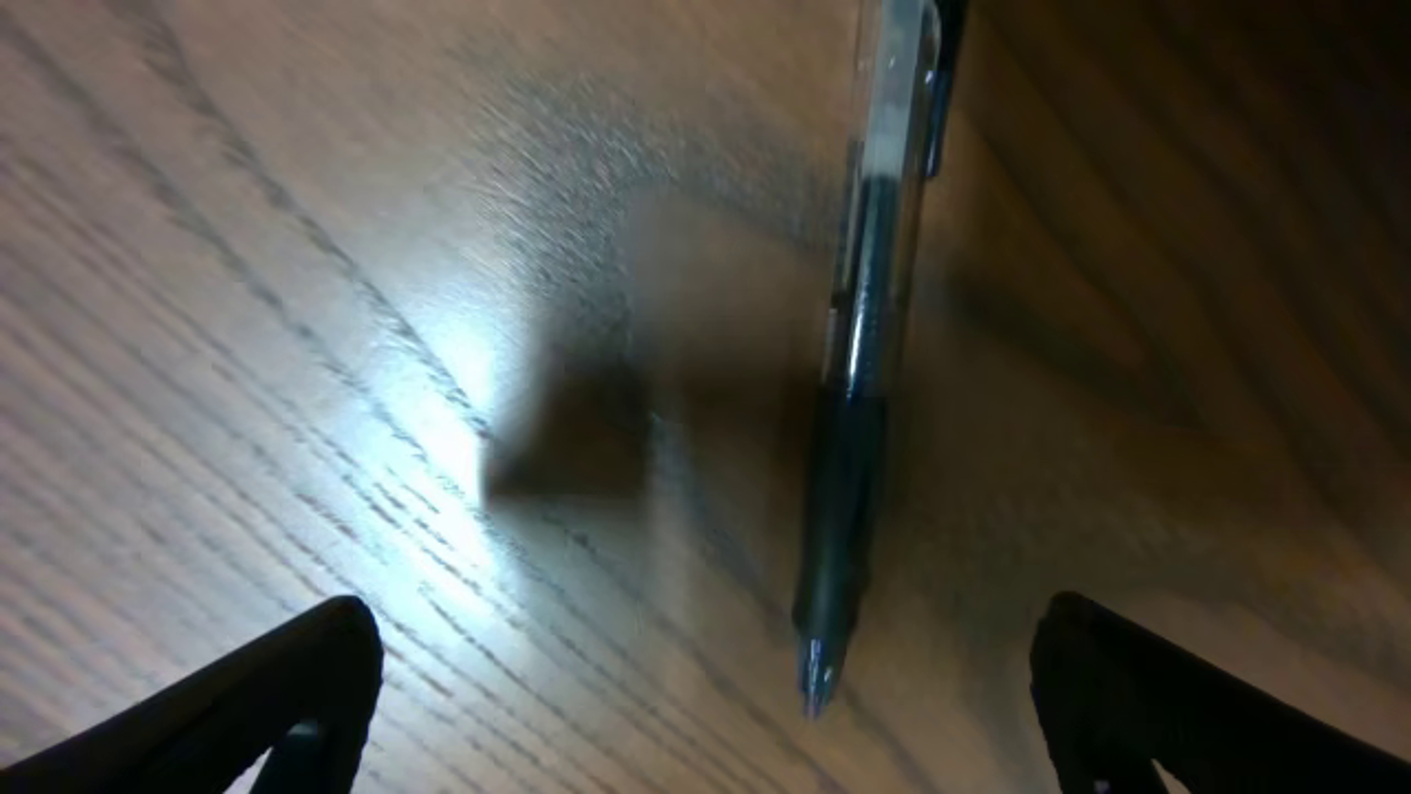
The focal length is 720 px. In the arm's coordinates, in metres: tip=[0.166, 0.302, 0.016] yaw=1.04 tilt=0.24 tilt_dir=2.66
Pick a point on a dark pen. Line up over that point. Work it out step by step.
Dark pen: pixel (863, 420)
Going straight down, the gripper lands at: (700, 568)
Gap right in the image ≈ 0.025 m
Gap up in the image ≈ 0.027 m
Image right, in the arm's axes = (cos(yaw), sin(yaw)) = (cos(1.04), sin(1.04)) = (0.506, 0.862)
Image up, in the arm's axes = (-sin(yaw), cos(yaw)) = (-0.862, 0.506)
Move = gap right × image right + gap up × image up = 0.025 × (0.506, 0.862) + 0.027 × (-0.862, 0.506) = (-0.011, 0.035) m
Target = tip + move = (0.166, 0.302) + (-0.011, 0.035) = (0.155, 0.337) m
Distance to move = √((-0.011)² + 0.035²) = 0.037 m
Lined up before moving (within 0.02 m)? 0.037 ≥ 0.02, so no
